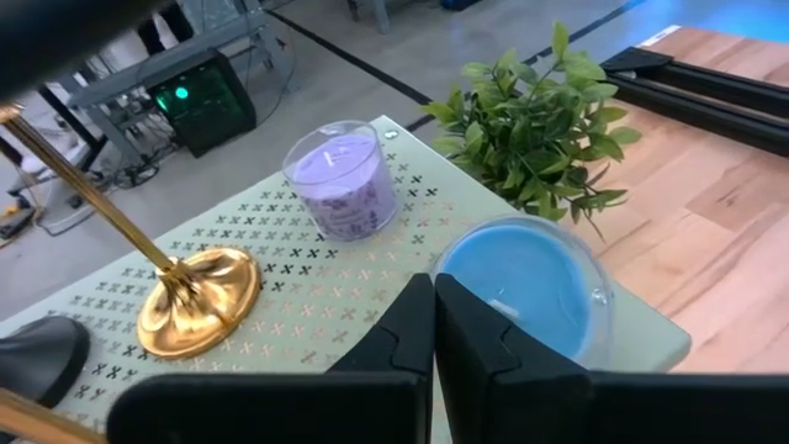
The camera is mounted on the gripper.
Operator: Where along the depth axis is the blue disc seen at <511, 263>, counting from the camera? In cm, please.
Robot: 13.0 cm
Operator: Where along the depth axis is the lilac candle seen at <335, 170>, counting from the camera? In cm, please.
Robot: 20.2 cm
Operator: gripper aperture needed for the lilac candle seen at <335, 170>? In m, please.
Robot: 0.045 m
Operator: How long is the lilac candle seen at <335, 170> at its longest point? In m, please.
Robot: 0.067 m
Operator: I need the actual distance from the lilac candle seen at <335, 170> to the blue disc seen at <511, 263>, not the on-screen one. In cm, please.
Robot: 10.6 cm
